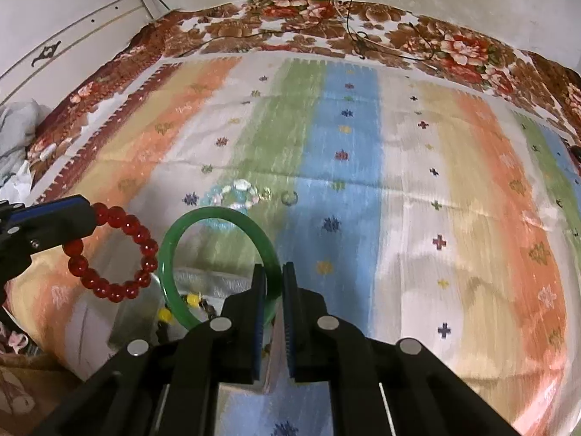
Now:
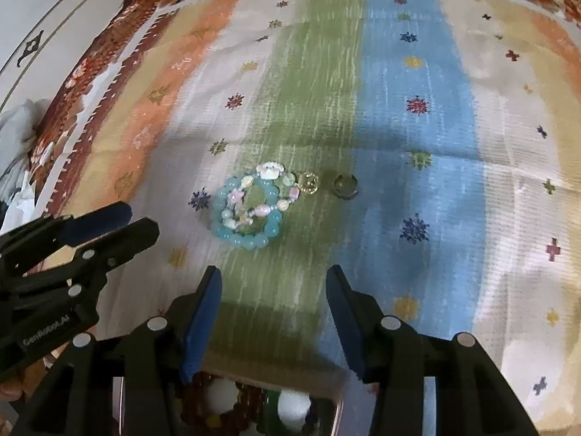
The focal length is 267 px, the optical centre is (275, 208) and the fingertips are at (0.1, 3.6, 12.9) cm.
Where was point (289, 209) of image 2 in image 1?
[252, 208]
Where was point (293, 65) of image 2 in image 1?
[264, 124]
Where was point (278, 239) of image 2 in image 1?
[243, 225]
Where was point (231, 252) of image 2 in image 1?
[210, 232]
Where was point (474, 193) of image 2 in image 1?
[374, 205]
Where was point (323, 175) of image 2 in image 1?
[275, 190]
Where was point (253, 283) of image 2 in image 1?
[224, 251]
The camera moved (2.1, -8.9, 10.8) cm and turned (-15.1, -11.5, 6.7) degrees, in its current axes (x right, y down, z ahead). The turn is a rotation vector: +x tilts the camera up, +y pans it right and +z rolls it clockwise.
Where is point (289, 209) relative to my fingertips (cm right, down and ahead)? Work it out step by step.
Same point in image 1: (252, 208)
Lens distortion: small
Without the rotation = (252, 208) rotated by (15.1, 11.5, -6.7) degrees = (302, 135)
Parallax in y = 135 − 209 = -74 px
Pixels from centre = 135 − 208 = -73 px
Depth = (focal length × move down − pixels from centre × move ahead) / parallax = (267 × (-8.9) − (-73) × 10.8) / (-74) = (-2376.3 − (-788.4)) / (-74) = -1587.9 / (-74) = 21.5 cm
Right of the camera = (x − centre x) × depth / focal length = (289 − 275) × 21.5 / 267 = 1.1 cm
Down from the camera = (y − centre y) × depth / focal length = (209 − 208) × 21.5 / 267 = 0.1 cm
Offset = (right, down, depth) − fingertips = (1.1, 0.1, 21.5) − (0.1, 3.6, 12.9) = (1.0, -3.5, 8.6) cm
Between the fingers? no
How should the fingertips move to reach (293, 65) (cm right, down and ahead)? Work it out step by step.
Same point in image 1: (264, 124)
Lens distortion: too large to triangulate
Depth by eye ≈ 27.3 cm
Right of the camera ≈ 2.1 cm
Down from the camera ≈ -16.4 cm
Offset = (right, down, depth) − fingertips = (2.1, -16.4, 27.3) − (0.1, 3.6, 12.9) = (2.0, -20.0, 14.4) cm
Between the fingers? no
